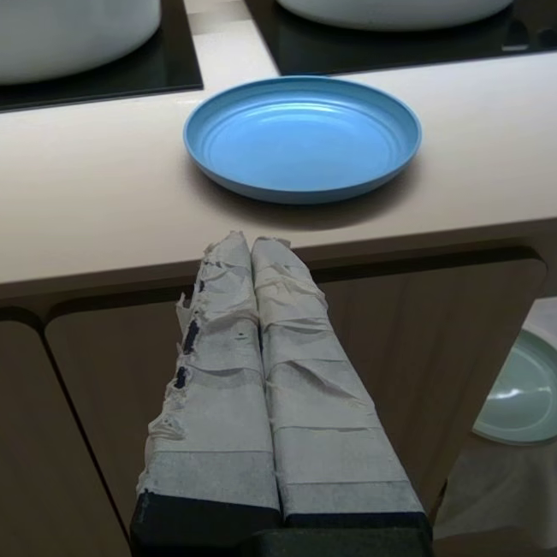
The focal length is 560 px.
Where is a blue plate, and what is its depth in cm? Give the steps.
Location: (299, 139)
Opposite edges: (185, 140), (420, 140)
Apparent size = 420 - 185 = 235 px
Real size ~ 19.4 cm
Distance = focal length * real size / apparent size = 560 * 19.4 / 235 = 46.2 cm
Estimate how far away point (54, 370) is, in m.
0.455
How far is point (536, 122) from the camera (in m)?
0.501
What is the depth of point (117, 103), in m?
0.585
